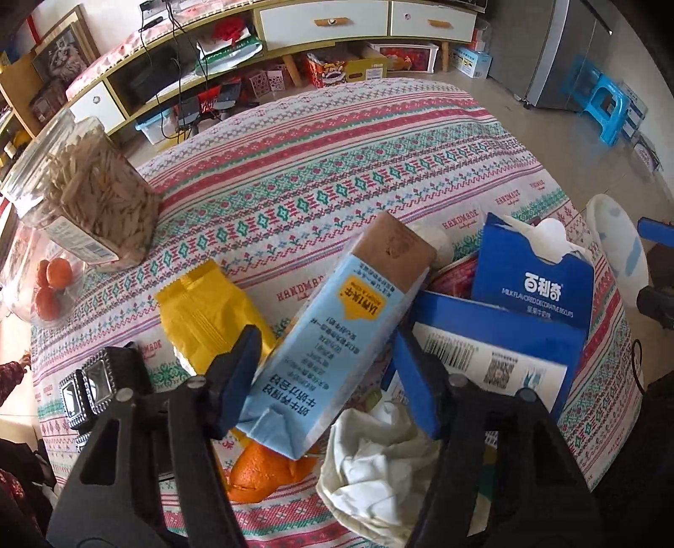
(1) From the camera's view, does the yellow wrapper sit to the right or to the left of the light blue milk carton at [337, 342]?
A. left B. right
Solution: A
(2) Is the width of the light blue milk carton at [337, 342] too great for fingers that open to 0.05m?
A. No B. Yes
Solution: A
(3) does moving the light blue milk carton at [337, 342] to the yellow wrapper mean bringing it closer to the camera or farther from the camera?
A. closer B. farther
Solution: B
